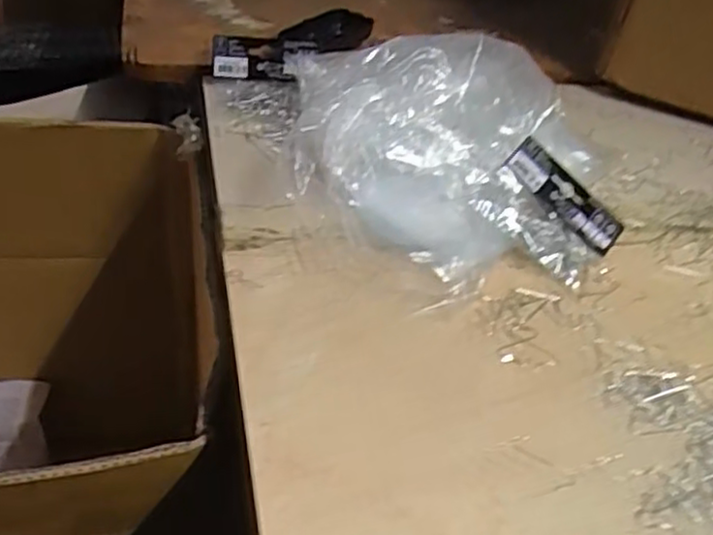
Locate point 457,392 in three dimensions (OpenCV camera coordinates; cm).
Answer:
(5.7, 7.0, 41.0)

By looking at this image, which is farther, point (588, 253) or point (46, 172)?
point (46, 172)

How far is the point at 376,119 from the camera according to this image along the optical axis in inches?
20.90

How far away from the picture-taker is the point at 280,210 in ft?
1.66

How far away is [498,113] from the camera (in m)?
0.55

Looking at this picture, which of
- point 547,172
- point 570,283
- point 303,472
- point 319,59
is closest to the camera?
point 303,472

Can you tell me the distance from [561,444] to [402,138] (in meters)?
0.25

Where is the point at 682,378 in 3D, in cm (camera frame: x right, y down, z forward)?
(19.3, 6.6, 44.0)

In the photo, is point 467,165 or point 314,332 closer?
point 314,332

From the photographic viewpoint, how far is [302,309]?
1.441ft

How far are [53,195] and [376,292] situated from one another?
1.181ft

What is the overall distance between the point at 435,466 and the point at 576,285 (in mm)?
187

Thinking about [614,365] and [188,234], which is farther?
[188,234]

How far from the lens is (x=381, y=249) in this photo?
49.6 centimetres

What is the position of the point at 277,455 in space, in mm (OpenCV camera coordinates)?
(-40, 94, 357)

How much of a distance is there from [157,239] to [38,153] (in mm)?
138

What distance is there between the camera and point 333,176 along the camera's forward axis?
0.52 m

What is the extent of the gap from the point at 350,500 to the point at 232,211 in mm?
233

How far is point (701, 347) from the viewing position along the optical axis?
1.525 ft

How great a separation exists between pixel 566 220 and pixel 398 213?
0.12 m

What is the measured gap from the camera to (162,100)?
2.294 feet

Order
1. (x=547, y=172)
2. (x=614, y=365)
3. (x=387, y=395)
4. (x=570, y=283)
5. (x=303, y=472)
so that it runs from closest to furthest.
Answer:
(x=303, y=472)
(x=387, y=395)
(x=614, y=365)
(x=570, y=283)
(x=547, y=172)

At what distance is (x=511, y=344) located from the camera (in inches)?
17.49
